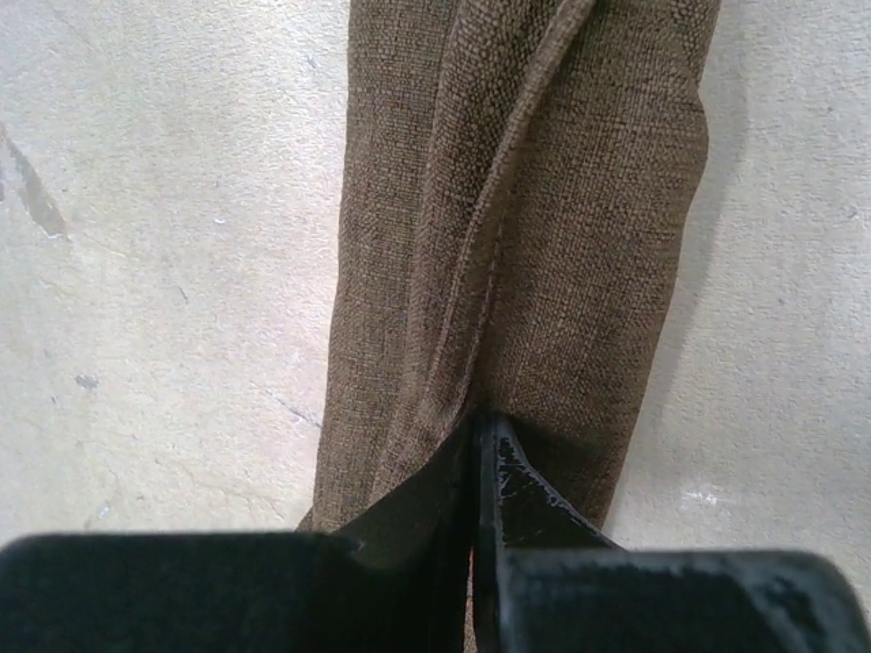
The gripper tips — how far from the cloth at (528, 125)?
74 mm
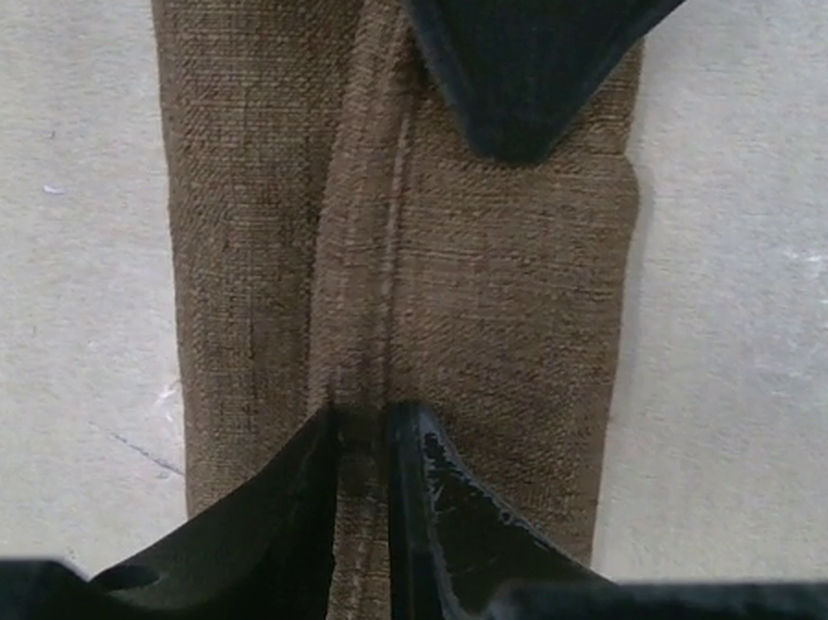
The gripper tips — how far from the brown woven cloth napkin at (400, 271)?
31 mm
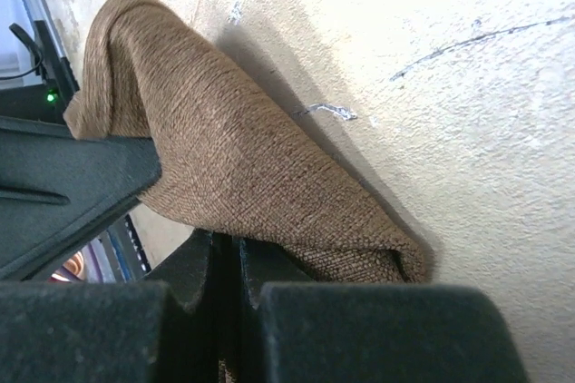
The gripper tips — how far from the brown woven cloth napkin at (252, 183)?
53 mm
